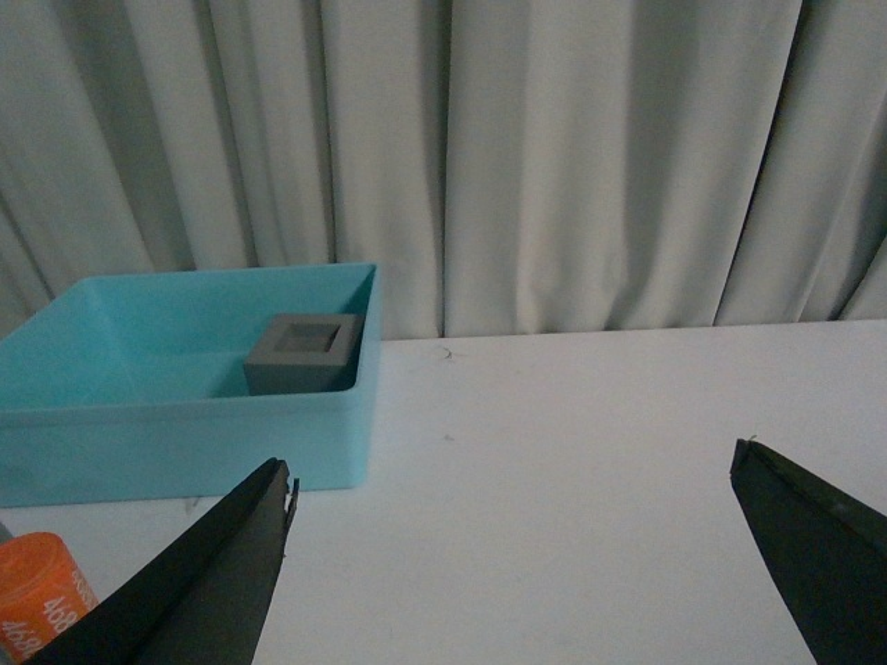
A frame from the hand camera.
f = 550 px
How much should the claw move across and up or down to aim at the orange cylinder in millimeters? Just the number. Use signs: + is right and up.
[-219, -193]
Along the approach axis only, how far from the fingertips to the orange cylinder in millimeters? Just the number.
107
